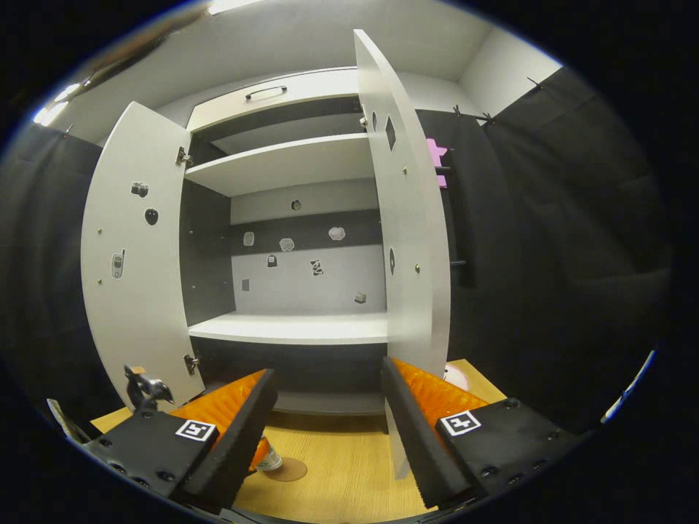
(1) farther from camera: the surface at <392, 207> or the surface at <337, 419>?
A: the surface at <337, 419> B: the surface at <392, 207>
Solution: A
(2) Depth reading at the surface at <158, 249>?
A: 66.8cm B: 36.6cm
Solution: B
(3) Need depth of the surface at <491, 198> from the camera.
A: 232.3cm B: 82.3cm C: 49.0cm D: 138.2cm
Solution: B
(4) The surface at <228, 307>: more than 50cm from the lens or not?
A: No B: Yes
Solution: B
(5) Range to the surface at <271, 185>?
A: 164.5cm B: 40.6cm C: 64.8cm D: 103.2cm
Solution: C
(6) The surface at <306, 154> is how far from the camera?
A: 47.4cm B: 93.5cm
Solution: A
